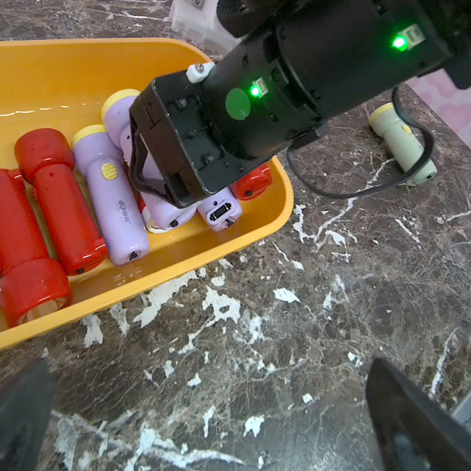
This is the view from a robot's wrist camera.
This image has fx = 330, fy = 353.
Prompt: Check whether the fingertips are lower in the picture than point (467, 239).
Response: Yes.

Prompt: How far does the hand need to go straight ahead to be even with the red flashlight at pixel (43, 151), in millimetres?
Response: 203 millimetres.

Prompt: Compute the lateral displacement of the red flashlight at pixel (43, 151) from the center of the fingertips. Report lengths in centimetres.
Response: Left: 14.1 centimetres.

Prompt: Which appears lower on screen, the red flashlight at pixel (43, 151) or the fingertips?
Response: The fingertips.

